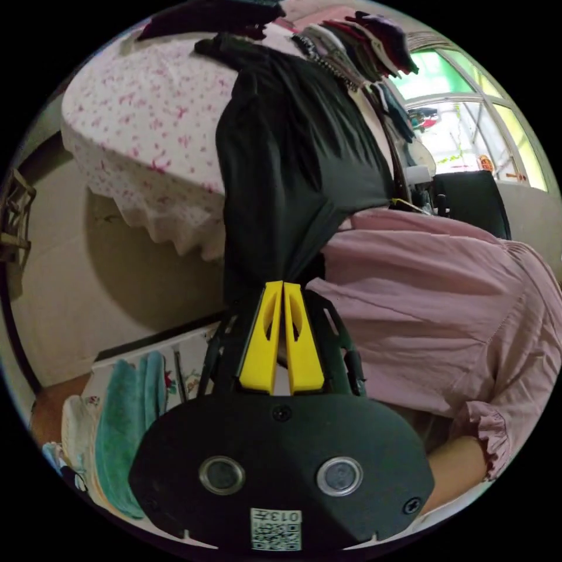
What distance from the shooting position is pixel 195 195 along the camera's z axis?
0.689 feet

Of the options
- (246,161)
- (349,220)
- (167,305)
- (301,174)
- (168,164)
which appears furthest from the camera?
(167,305)

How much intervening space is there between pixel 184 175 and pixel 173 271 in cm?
92.4

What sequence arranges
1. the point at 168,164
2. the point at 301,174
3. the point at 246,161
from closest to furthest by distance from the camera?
the point at 168,164 < the point at 246,161 < the point at 301,174

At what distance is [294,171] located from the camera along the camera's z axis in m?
0.258

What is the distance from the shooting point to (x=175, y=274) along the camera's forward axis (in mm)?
907

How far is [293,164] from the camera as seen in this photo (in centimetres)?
25.4

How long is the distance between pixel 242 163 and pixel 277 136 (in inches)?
3.94

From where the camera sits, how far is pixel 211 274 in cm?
105.1

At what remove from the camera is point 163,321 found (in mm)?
876

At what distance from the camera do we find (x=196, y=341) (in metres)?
0.640

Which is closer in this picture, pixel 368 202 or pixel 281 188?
pixel 281 188

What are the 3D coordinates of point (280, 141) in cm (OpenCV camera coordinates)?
(-0.5, -25.9, 23.2)

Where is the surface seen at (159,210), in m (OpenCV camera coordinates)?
(-0.256, -0.155, 0.265)

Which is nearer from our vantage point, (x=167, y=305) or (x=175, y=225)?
(x=175, y=225)

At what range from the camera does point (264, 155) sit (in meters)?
0.214

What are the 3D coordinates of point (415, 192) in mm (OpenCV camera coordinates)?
(942, -660, 832)

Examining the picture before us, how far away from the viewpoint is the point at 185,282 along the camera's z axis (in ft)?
3.119

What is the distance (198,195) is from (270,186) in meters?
0.111

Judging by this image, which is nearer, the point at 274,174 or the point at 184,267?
the point at 274,174

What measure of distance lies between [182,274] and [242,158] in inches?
37.04

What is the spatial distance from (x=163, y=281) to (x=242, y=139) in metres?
0.976

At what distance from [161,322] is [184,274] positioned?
351 millimetres
